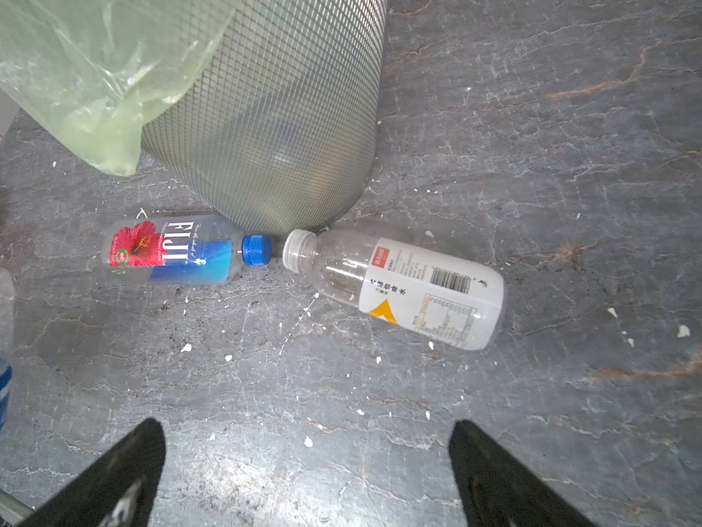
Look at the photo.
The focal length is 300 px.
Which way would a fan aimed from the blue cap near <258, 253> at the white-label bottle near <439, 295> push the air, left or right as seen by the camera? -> Right.
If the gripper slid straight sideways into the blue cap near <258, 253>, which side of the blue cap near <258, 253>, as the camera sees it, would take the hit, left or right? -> Right.
